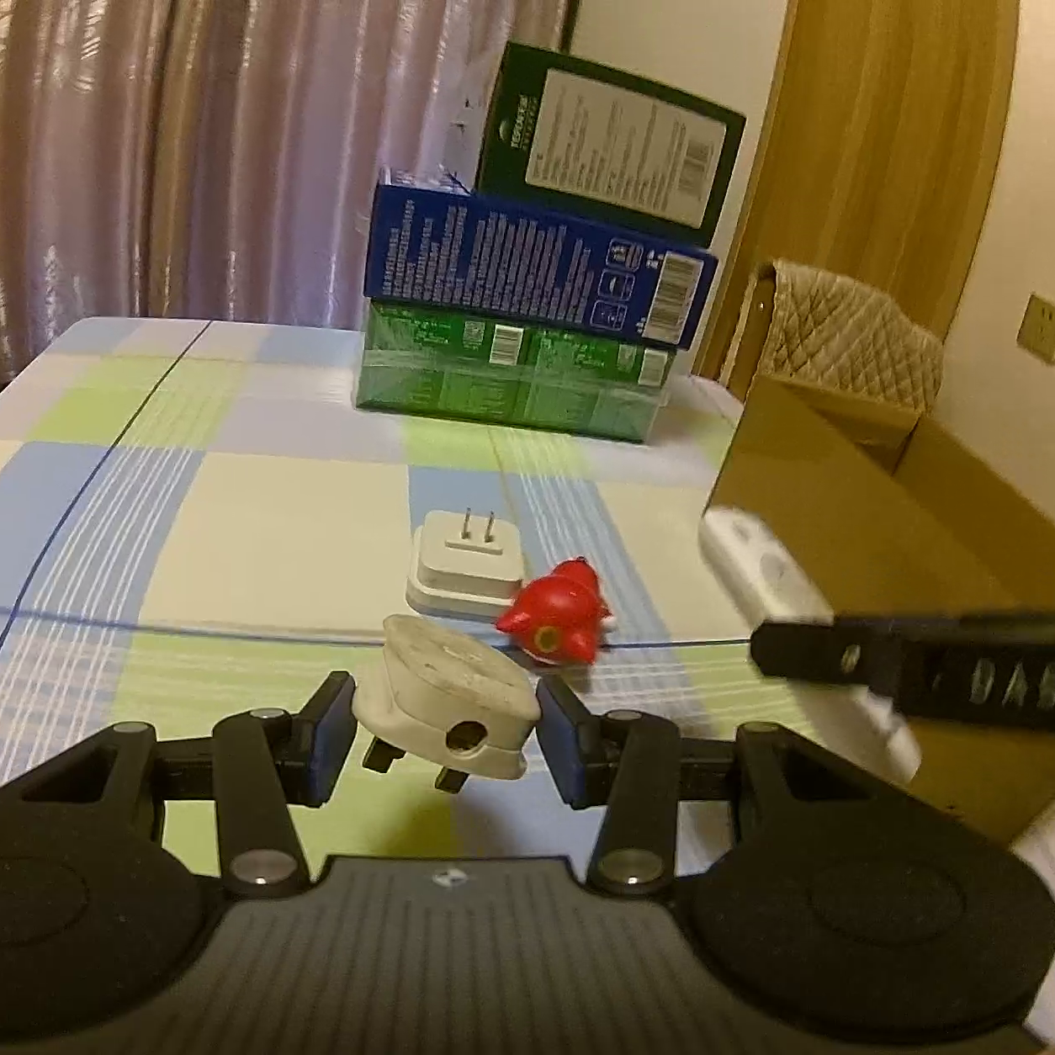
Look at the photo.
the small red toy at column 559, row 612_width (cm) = 4.5
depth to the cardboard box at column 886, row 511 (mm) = 280
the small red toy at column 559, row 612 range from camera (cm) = 29.7
